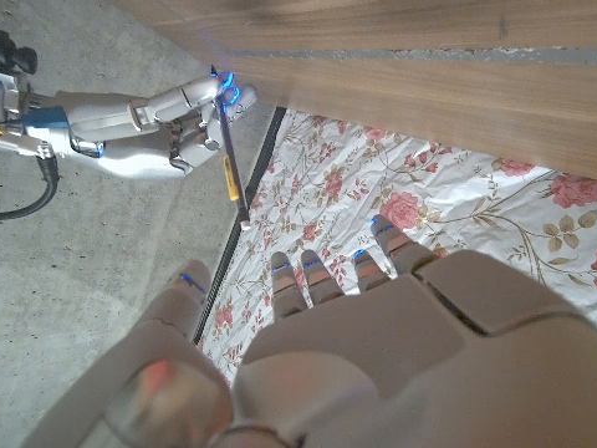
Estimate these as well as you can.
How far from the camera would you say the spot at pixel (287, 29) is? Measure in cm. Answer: 37.6 cm.
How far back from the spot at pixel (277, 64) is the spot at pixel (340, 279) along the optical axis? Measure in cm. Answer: 10.1 cm.
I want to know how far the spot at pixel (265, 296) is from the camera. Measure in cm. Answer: 80.7 cm.
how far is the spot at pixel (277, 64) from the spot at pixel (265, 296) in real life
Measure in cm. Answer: 54.4 cm.
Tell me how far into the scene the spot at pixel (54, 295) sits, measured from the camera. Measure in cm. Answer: 80.7 cm.
